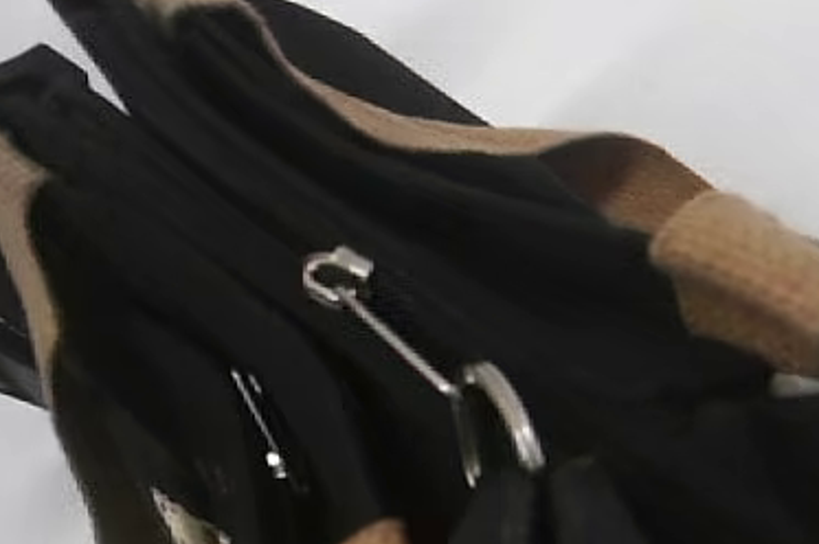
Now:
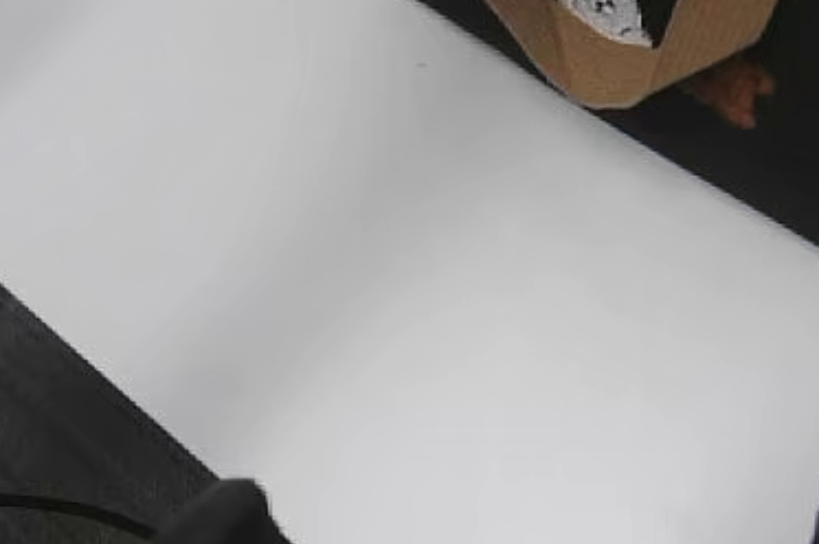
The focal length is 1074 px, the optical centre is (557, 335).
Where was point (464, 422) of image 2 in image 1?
out of view
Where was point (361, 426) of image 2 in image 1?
out of view
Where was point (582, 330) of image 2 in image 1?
out of view
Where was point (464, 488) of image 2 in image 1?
out of view
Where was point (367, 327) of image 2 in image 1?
out of view
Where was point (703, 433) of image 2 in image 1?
out of view
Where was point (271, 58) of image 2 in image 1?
out of view
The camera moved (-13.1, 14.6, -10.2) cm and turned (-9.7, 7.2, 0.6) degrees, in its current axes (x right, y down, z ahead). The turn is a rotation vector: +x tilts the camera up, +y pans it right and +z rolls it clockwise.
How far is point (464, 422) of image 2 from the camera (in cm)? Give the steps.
Same point in image 1: out of view, so can't triangulate
Estimated depth ≈ 39.8 cm
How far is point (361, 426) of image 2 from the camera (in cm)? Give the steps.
Same point in image 1: out of view, so can't triangulate
Estimated depth ≈ 40.2 cm
